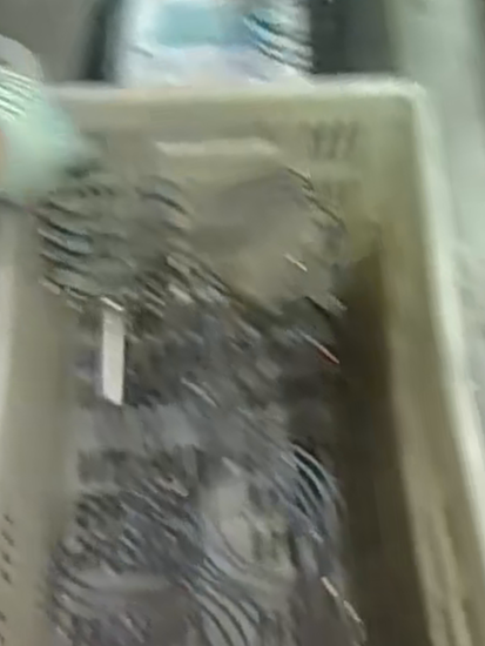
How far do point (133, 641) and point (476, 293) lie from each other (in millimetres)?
390

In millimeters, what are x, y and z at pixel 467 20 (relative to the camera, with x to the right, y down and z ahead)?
(212, -280, 908)

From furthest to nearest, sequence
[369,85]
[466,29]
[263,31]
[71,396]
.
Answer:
[263,31] → [466,29] → [71,396] → [369,85]

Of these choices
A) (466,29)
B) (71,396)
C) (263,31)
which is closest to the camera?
(71,396)

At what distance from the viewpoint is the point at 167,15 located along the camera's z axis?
1.204 meters

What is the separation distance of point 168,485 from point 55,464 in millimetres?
100

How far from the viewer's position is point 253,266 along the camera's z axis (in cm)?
84.8

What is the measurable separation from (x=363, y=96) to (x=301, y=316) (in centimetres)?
22.9

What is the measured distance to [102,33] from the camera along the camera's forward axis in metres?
1.286

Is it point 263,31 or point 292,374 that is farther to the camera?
point 263,31

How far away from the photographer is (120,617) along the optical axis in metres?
0.723

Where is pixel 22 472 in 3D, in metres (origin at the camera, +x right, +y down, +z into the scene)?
(-0.177, 0.121, 0.720)

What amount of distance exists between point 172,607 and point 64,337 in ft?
0.834

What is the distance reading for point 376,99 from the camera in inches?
28.25

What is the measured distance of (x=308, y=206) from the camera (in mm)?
791

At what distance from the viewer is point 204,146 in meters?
0.750

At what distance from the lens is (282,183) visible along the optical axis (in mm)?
777

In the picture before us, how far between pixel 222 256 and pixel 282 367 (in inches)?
5.23

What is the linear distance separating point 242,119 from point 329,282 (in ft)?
0.609

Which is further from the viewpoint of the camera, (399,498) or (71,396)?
(71,396)

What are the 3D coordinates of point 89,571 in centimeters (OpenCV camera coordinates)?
(-12.7, 20.6, 73.4)

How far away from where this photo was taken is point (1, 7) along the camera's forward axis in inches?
50.87

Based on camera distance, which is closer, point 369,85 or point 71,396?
point 369,85
